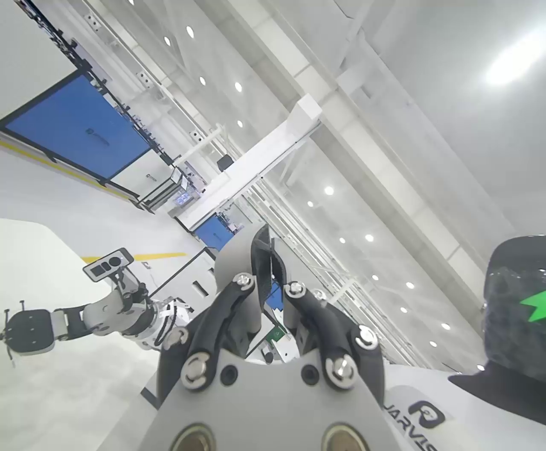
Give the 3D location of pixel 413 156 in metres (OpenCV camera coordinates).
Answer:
(1.775, -0.978, 2.335)

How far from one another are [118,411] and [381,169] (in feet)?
10.21

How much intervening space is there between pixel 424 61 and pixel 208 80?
12.412 ft

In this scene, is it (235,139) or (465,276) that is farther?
(235,139)

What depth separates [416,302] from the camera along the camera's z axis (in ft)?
13.11

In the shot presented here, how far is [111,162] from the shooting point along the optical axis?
2.56 metres

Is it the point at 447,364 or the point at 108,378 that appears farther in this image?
the point at 447,364

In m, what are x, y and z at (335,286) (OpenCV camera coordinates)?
(1.820, 1.348, 5.283)

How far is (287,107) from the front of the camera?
3.10 meters

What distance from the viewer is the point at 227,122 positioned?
14.325ft

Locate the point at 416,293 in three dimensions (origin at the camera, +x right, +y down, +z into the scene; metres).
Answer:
(2.956, 1.122, 3.841)

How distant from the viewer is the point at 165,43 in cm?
389.1

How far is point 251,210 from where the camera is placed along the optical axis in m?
5.28

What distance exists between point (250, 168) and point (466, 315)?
4.48 meters

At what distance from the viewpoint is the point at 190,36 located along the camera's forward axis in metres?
3.40

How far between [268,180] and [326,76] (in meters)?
2.58

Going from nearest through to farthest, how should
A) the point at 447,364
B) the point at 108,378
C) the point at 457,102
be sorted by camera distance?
the point at 108,378, the point at 457,102, the point at 447,364

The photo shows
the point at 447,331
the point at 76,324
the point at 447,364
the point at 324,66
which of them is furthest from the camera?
the point at 447,364

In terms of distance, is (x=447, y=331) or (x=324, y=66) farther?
(x=447, y=331)

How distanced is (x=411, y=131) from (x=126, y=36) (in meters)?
5.73

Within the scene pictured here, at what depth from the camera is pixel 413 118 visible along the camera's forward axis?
6.843ft

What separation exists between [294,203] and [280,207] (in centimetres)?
41.0

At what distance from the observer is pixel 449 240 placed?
104.23 inches
